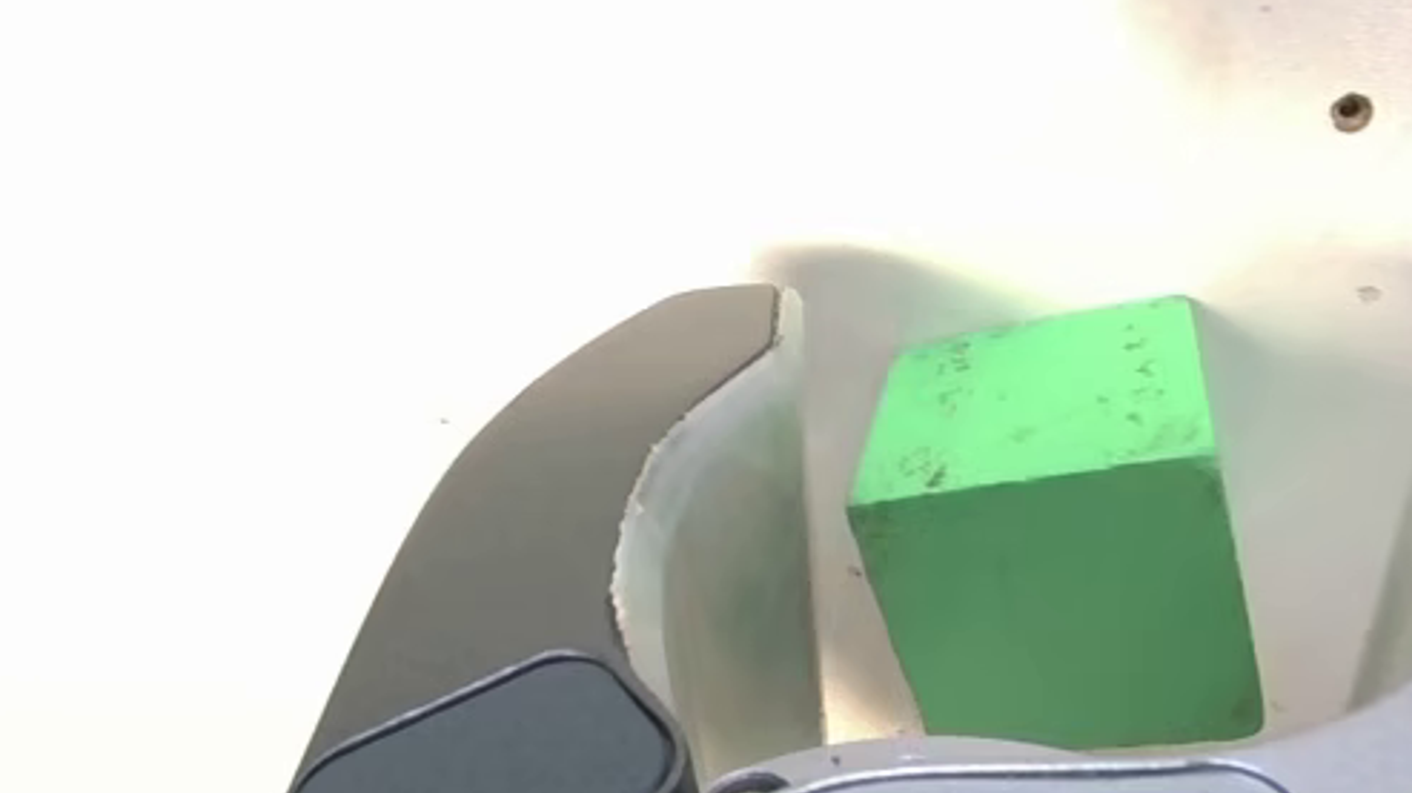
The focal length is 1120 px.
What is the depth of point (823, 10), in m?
0.138
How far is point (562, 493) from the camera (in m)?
0.086
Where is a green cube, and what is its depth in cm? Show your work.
Position in the image: (1064, 531)
Edges: (868, 575), (1226, 512)
Size in pixels = sqrt((1226 - 868)^2 + (575 - 512)^2) = 364 px
Real size ≈ 3.8 cm
Depth = focal length * real size / size in pixels = 1120 * 3.8 / 364 = 11.7 cm
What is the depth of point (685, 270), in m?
0.160
